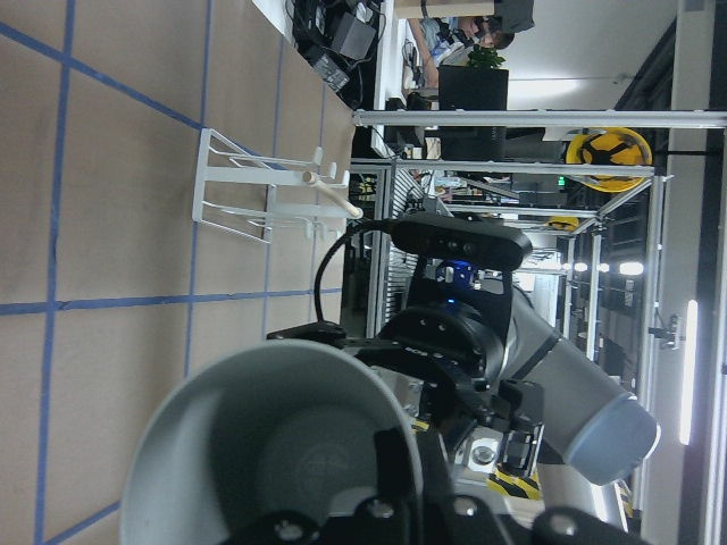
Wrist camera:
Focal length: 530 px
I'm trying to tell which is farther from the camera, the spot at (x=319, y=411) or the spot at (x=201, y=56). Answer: The spot at (x=201, y=56).
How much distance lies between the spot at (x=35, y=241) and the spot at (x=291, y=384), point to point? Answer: 40.3 cm.
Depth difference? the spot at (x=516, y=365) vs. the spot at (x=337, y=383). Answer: 23.6 cm.
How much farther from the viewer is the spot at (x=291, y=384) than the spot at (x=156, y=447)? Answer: 3.2 cm.
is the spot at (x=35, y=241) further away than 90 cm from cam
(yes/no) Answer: No.
